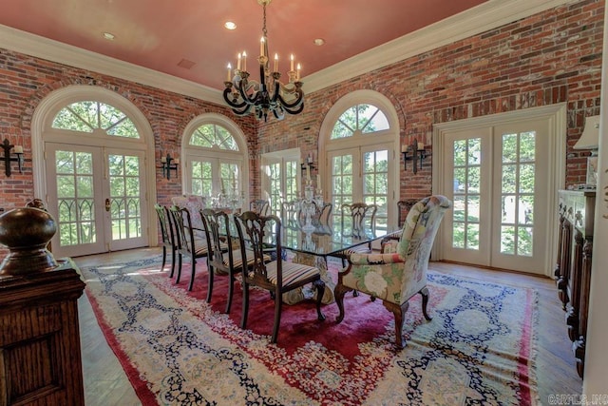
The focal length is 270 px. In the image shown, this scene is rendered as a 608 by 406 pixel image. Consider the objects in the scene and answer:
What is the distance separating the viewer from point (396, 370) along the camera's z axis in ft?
5.51

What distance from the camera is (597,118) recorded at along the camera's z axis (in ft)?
7.52

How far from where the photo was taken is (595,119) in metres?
2.31

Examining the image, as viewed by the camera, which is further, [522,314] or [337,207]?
[337,207]

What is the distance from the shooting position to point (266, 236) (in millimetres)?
2756

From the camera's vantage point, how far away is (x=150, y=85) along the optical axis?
4988 millimetres

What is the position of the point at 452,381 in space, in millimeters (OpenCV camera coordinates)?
(869, 1044, 1586)

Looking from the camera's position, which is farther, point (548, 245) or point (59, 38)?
point (59, 38)

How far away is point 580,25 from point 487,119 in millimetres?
1167

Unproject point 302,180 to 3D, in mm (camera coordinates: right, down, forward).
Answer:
(-29, -472, 5617)

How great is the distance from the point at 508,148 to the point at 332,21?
109 inches

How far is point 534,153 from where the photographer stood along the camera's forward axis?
3.29m

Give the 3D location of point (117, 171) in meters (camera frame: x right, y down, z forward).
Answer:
(-3.28, -0.55, 4.77)

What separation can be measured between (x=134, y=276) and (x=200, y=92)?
12.8 ft

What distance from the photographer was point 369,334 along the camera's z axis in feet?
6.86

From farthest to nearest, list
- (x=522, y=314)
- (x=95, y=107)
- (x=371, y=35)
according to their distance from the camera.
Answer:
(x=95, y=107) → (x=371, y=35) → (x=522, y=314)

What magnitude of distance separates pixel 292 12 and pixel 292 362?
362 centimetres

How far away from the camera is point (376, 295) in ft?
6.49

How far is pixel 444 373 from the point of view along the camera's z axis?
5.42ft

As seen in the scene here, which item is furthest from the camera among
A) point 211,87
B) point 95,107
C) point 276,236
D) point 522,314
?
point 211,87

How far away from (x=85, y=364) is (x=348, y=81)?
4.95m

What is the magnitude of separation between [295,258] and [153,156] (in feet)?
12.4

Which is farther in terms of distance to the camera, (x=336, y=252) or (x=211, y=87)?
(x=211, y=87)
